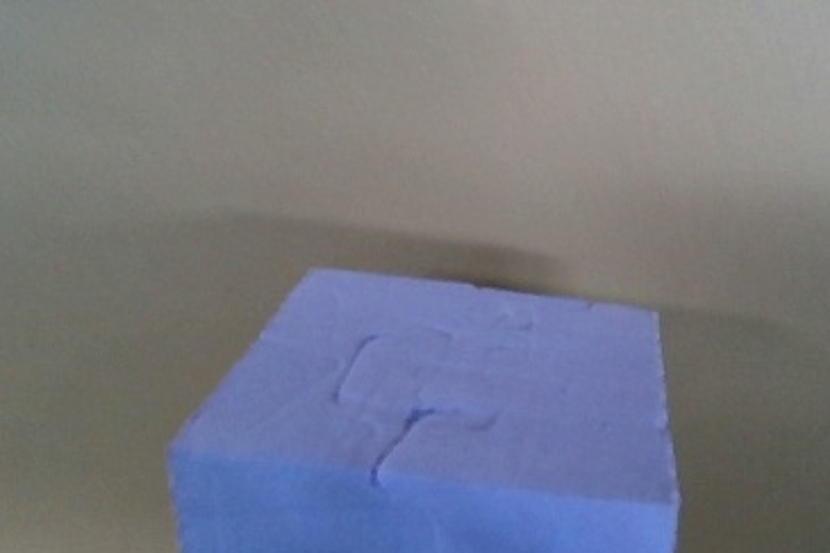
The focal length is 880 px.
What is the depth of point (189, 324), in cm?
20.7
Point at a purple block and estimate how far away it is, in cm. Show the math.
Location: (428, 483)
Edge pixels: (180, 527), (674, 527)
Size in pixels = 674 - 180 = 494 px
Actual size ≈ 6.1 cm
Distance from the camera = focal length · actual size / size in pixels = 880 · 6.1 / 494 = 10.9 cm
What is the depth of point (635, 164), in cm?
18.8
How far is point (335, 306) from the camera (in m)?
0.14
